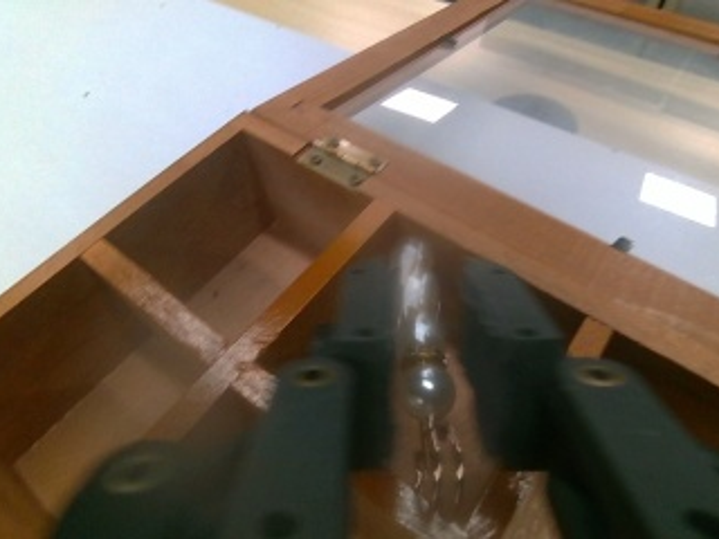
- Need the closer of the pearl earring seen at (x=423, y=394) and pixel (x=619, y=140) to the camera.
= pearl earring seen at (x=423, y=394)
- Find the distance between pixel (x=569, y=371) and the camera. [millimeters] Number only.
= 67
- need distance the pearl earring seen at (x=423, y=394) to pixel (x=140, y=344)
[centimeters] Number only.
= 12.9
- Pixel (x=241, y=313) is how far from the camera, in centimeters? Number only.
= 18.2
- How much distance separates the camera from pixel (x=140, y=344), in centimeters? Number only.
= 17.6
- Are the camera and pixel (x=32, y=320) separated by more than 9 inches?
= no
